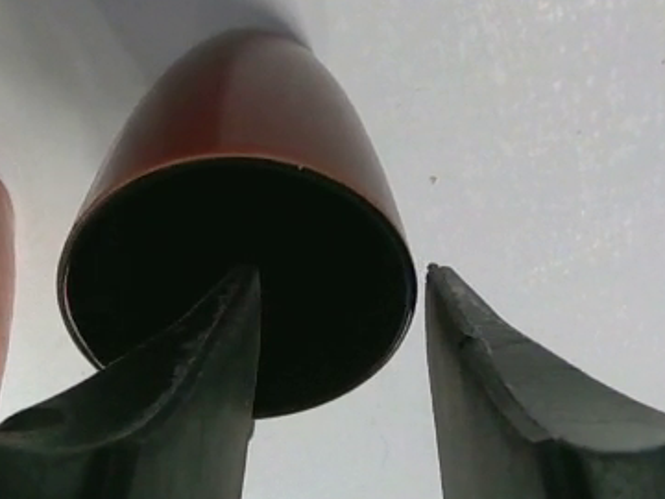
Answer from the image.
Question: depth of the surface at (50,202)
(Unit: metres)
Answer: approximately 0.223 m

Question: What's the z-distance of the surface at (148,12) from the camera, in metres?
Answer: approximately 0.187 m

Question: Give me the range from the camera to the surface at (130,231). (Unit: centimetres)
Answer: approximately 15.9 cm

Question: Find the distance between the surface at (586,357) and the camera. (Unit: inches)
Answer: approximately 11.3 in

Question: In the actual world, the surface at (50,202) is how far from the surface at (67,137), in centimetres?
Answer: approximately 2.5 cm

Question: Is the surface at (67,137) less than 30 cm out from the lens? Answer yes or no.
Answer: yes

